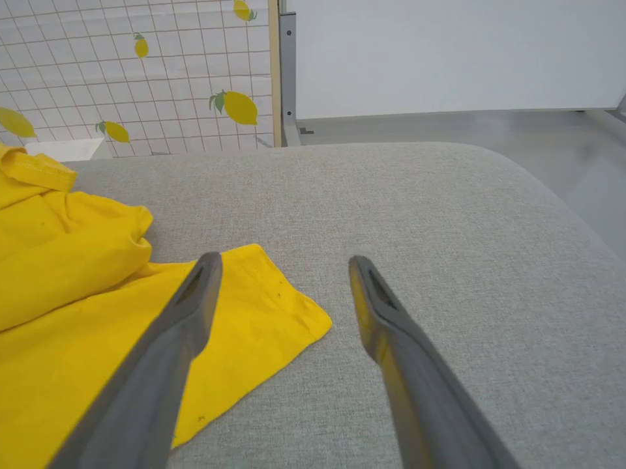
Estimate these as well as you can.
distance from the spot at pixel (414, 88) to the wall panel at (53, 64) in millimeters?
Answer: It's about 947 mm.
Depth of the wall panel at (53, 64) from the viewer in millimeters?
Answer: Its depth is about 636 mm.
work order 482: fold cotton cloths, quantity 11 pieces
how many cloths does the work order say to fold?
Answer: it says to fold 11 pieces.
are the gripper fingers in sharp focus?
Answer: no, they look blurry compared with the surface behind them.
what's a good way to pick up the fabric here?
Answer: pinch a corner and lift slowly
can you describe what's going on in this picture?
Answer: a gripper with two dark fingers is reaching over a grey surface, with a piece of bright yellow fabric bunched up on the left. behind it there's a white grid-patterned panel with lemons on it and a plain white panel beside that.
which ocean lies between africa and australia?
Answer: the indian ocean lies between them.
